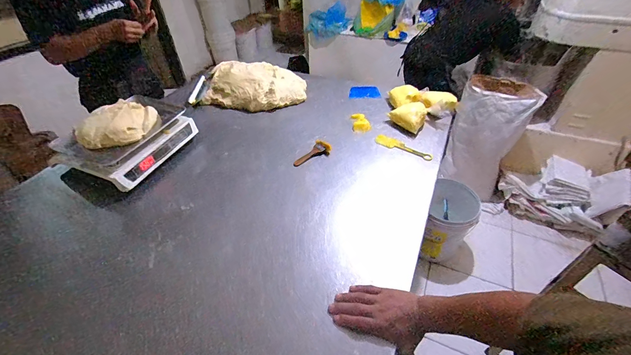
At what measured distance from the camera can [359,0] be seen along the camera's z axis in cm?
192.3

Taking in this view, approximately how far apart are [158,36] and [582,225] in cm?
314.2

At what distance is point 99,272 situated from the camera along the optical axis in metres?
0.640

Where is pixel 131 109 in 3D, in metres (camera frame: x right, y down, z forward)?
(-0.546, -0.202, 0.882)

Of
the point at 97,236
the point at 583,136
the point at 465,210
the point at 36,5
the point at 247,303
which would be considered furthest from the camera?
the point at 583,136

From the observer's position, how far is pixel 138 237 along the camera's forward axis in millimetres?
719

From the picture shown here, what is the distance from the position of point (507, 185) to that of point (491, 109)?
454 millimetres

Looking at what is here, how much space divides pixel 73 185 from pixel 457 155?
1.817 m

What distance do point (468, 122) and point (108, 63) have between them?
1682 millimetres

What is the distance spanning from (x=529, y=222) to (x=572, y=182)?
0.288m

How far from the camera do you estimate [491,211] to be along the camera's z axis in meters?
1.697

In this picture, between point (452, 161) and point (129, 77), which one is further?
point (452, 161)

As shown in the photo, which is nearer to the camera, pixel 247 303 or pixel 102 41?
pixel 247 303

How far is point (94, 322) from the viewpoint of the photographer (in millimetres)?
561

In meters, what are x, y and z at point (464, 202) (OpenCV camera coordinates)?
(0.713, 0.118, 1.425)

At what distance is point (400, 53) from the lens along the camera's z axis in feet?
6.187

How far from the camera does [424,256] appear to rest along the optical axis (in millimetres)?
1515

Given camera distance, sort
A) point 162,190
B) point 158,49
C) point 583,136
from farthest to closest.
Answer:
point 158,49
point 583,136
point 162,190

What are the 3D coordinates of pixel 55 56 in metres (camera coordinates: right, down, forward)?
(-0.913, -0.426, 1.045)

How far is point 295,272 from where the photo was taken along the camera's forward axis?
0.660m

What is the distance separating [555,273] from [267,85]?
6.039ft

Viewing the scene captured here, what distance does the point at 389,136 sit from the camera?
0.989 meters

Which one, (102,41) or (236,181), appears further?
(102,41)
